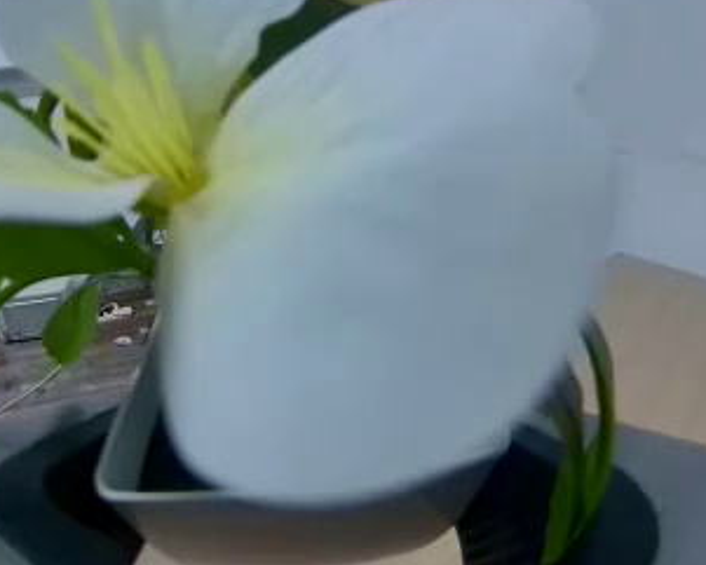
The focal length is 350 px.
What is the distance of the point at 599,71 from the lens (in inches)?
25.20

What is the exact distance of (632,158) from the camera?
25.60 inches

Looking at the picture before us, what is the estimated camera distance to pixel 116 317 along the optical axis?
158.8cm

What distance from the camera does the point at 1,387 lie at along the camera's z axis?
114.8cm

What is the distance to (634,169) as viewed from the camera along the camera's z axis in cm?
65.5

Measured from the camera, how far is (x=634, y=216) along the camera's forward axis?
2.243 feet

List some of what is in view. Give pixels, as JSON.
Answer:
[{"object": "flower", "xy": [261, 172]}, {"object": "small grey pot", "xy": [254, 514]}]
